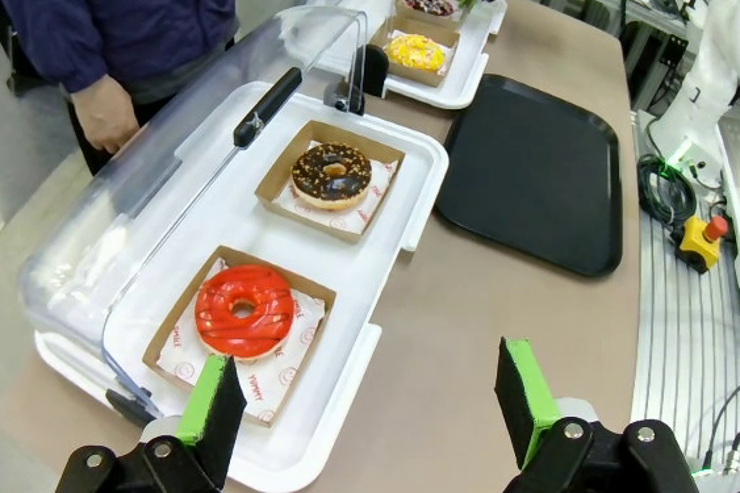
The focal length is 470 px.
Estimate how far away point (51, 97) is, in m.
1.902
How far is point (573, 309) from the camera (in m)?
0.498
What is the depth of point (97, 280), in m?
0.307
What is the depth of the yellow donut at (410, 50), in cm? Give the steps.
Physical span ≈ 8.8 cm
Opposite edges: (388, 47), (443, 55)
Apparent span = sqrt((443 - 388)^2 + (55 - 47)^2) = 56 px
Depth = focal length * physical span / apparent span = 470 * 8.8 / 56 = 73.9 cm
